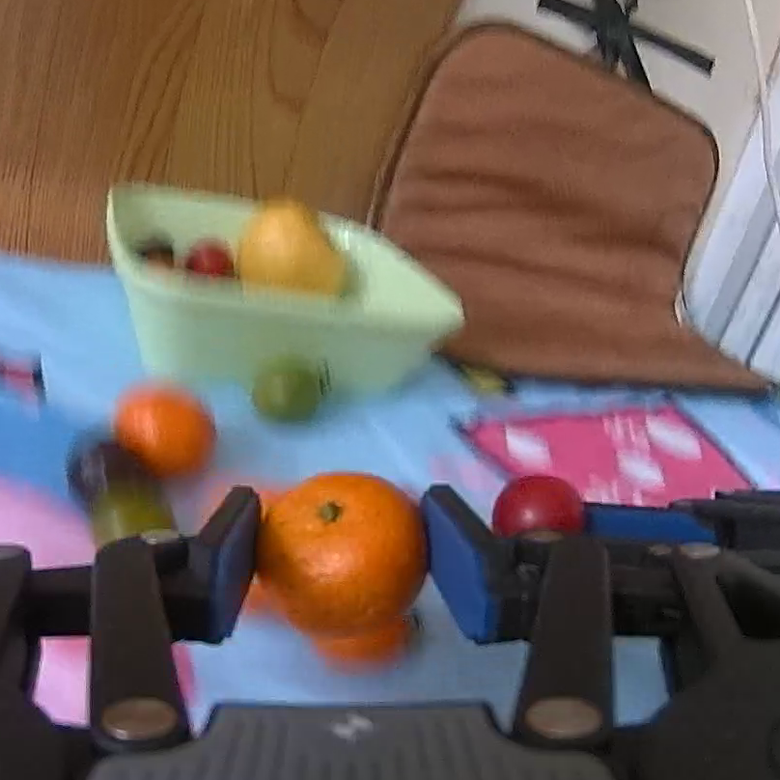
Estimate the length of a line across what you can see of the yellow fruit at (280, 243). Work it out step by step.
Physical span ~ 5.7 cm
Opposite edges: (241, 238), (339, 251)
Span in the image = sqrt((339 - 241)**2 + (251 - 238)**2) = 99 px
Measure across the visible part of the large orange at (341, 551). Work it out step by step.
Physical span ~ 3.4 cm
Opposite edges: (341, 473), (341, 635)
Span in the image = 635 - 473 = 162 px
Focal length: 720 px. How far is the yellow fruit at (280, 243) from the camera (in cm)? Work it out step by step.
Distance = focal length * physical span / span in the image = 720 * 5.7 / 99 = 41.5 cm
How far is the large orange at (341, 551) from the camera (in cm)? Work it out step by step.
Distance = focal length * physical span / span in the image = 720 * 3.4 / 162 = 15.1 cm
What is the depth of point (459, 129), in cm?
51.4
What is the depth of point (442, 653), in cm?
21.6
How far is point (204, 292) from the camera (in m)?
0.29
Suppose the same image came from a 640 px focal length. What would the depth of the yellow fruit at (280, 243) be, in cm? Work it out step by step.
Distance = focal length * physical span / span in the image = 640 * 5.7 / 99 = 36.8 cm
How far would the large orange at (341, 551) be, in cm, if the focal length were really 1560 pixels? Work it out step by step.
Distance = focal length * physical span / span in the image = 1560 * 3.4 / 162 = 32.7 cm
